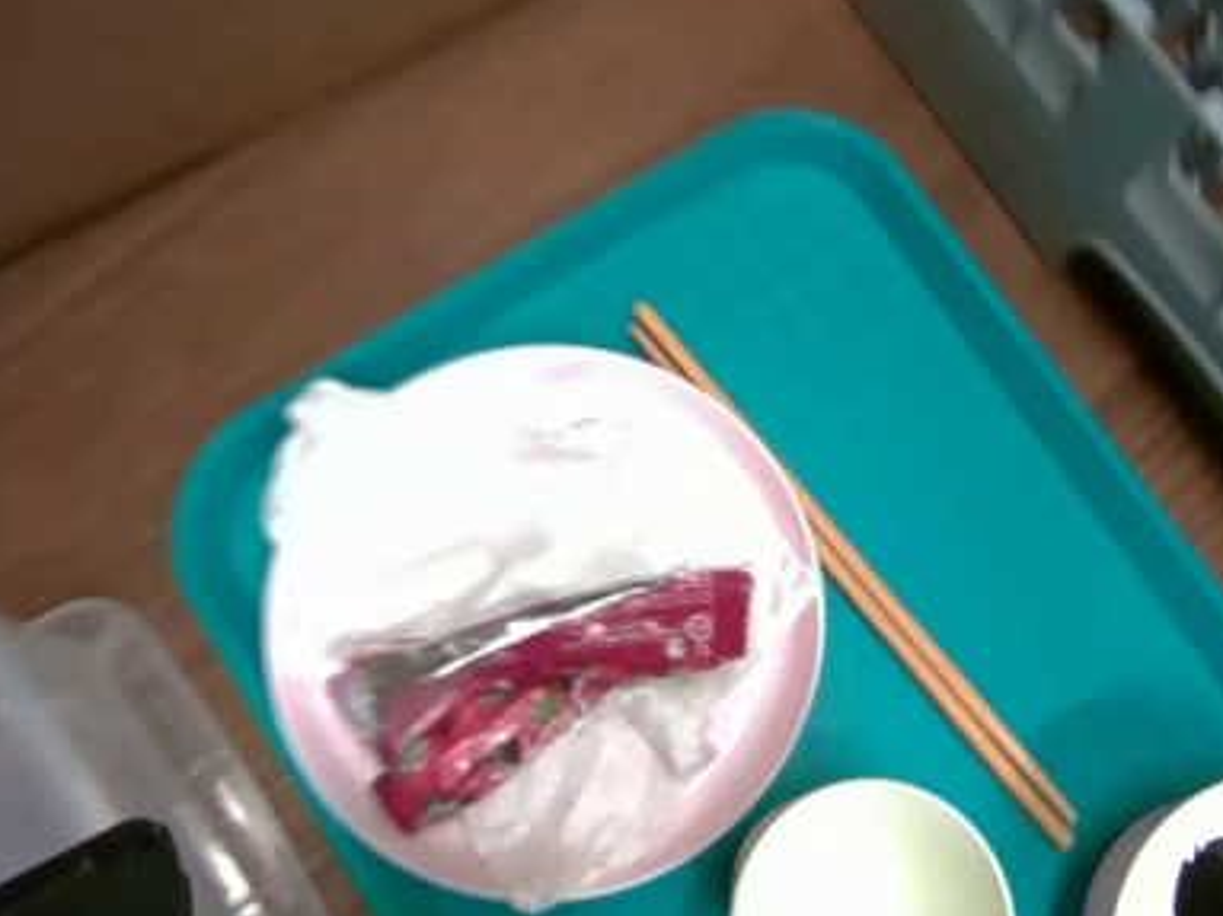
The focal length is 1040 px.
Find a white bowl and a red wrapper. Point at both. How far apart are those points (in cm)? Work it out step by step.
White bowl: at (870, 892), depth ≈ 28.0 cm
Red wrapper: at (474, 697), depth ≈ 32.9 cm
Difference in the image plane ≈ 12.5 cm
Depth difference = 32.9 - 28.0 = 4.9 cm
Total distance = √(difference in the image plane² + depth difference²) = √(12.5² + 4.9²) = 13.4 cm
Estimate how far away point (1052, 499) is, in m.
0.390
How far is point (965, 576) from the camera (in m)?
0.382
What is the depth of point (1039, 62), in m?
0.360
